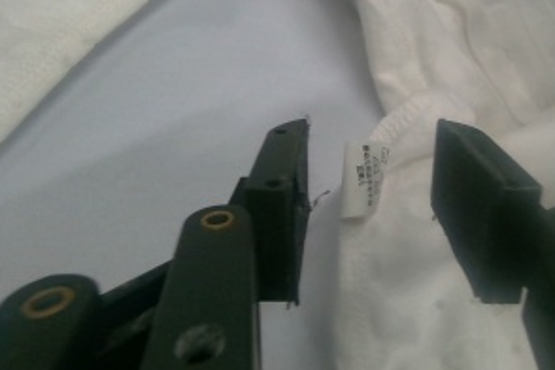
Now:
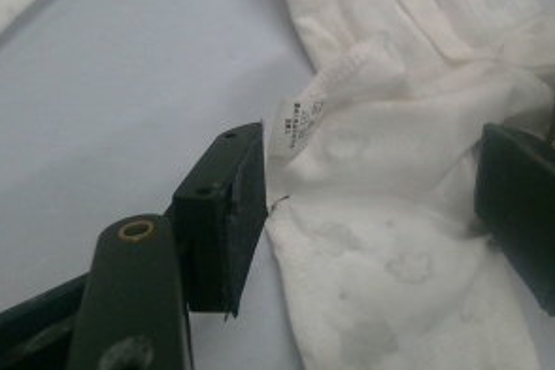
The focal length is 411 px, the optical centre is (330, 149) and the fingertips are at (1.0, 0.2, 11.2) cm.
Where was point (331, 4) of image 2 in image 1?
[413, 58]
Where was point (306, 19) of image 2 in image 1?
[387, 75]
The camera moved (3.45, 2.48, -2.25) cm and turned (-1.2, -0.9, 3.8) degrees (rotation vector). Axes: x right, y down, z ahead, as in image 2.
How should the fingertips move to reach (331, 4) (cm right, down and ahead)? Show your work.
In image 1: (413, 58)
Lens distortion: small
Corrected for the turn = (413, 58) rotated by (1.2, 0.9, -3.8) degrees = (414, 43)
Parallax in x = 414 − 331 = 83 px
Pixels from centre = 414 − 330 = 84 px
Depth = (focal length × move right − pixels from centre × move ahead) / parallax = (411 × 3.45 − 84 × (-2.25)) / 83 = (1417.95 − (-189)) / 83 = 1606.95 / 83 = 19.4 cm
Right of the camera = (x − centre x) × depth / focal length = (331 − 330) × 19.4 / 411 = 0.0 cm
Down from the camera = (y − centre y) × depth / focal length = (4 − 149) × 19.4 / 411 = -6.8 cm
From the fingertips = (right, down, depth) − fingertips = (0.0, -6.8, 19.4) − (1.0, 0.2, 11.2) = (-1.0, -7.0, 8.2) cm
Between the fingers? no
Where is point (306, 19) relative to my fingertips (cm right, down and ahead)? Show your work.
In image 1: (387, 75)
Lens distortion: small
Corrected for the turn = (387, 75) rotated by (1.2, 0.9, -3.8) degrees = (388, 62)
Parallax in x = 388 − 306 = 82 px
Pixels from centre = 388 − 330 = 58 px
Depth = (focal length × move right − pixels from centre × move ahead) / parallax = (411 × 3.45 − 58 × (-2.25)) / 82 = (1417.95 − (-130.5)) / 82 = 1548.45 / 82 = 18.9 cm
Right of the camera = (x − centre x) × depth / focal length = (306 − 330) × 18.9 / 411 = -1.1 cm
Down from the camera = (y − centre y) × depth / focal length = (19 − 149) × 18.9 / 411 = -6.0 cm
From the fingertips = (right, down, depth) − fingertips = (-1.1, -6.0, 18.9) − (1.0, 0.2, 11.2) = (-2.1, -6.2, 7.7) cm
Between the fingers? no
